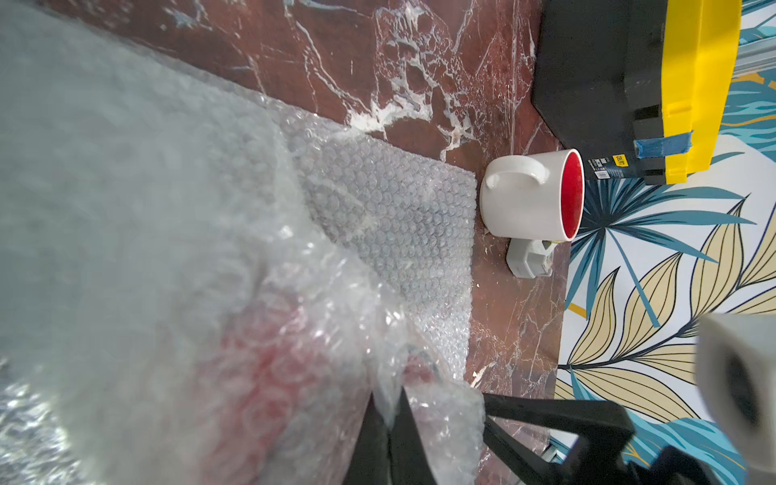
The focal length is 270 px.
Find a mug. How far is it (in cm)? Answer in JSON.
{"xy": [532, 190], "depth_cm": 25.8}
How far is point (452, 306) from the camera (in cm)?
27.9
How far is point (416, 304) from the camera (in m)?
0.242
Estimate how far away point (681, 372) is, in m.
0.476
